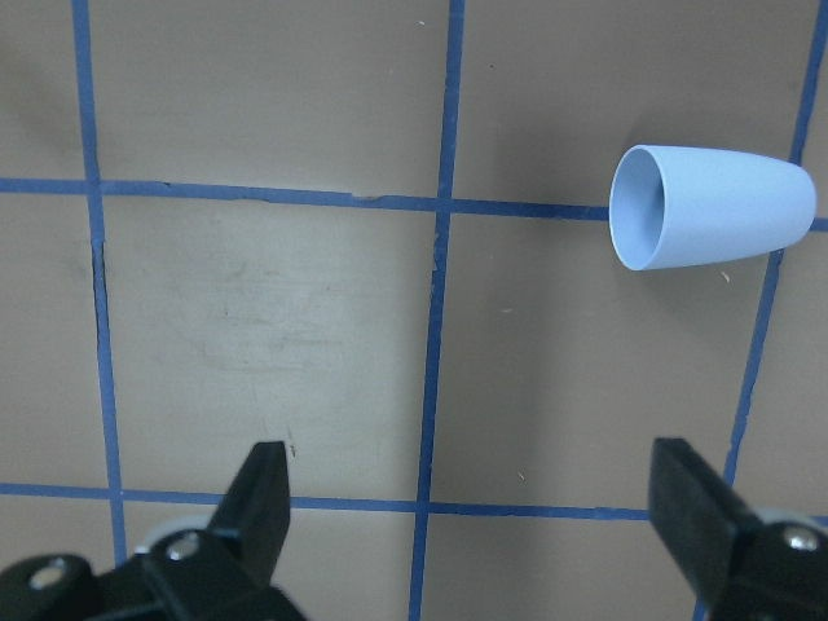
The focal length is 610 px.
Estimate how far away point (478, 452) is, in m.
0.47
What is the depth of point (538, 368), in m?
0.45
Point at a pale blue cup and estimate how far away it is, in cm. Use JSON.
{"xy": [688, 206], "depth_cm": 34.9}
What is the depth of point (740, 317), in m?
0.45
